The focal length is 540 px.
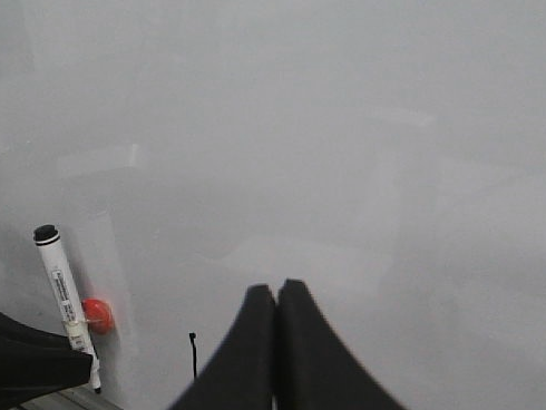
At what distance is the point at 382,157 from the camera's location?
231mm

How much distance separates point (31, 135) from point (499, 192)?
304 mm

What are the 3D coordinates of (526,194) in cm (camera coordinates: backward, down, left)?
(-20.3, -0.4, -9.4)

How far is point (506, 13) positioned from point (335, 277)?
142 millimetres

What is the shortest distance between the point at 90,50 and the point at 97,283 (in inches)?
6.68

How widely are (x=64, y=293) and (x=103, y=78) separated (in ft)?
0.49

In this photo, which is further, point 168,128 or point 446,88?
point 168,128

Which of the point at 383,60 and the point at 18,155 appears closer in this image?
the point at 383,60

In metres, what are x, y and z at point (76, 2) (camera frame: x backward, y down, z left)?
(-0.300, -0.112, 0.109)

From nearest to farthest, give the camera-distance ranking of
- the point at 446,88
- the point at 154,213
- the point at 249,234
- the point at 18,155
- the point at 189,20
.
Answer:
1. the point at 446,88
2. the point at 189,20
3. the point at 249,234
4. the point at 154,213
5. the point at 18,155

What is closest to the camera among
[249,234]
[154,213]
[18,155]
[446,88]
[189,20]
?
[446,88]

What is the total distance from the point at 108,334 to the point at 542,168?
32.8 cm

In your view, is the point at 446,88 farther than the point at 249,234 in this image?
No

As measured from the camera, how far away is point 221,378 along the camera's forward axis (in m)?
0.08

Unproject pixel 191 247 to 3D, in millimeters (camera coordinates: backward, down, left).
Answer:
(-323, 25, 48)

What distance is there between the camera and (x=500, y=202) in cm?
21.0

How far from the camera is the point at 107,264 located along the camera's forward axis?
1.245ft

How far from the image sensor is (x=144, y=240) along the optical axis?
1.136 ft

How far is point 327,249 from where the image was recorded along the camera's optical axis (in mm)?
267

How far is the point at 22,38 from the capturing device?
0.34 m

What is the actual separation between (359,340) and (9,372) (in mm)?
234

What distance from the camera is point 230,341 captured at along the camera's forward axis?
9.0 centimetres

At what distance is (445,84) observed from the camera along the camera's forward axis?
0.20m
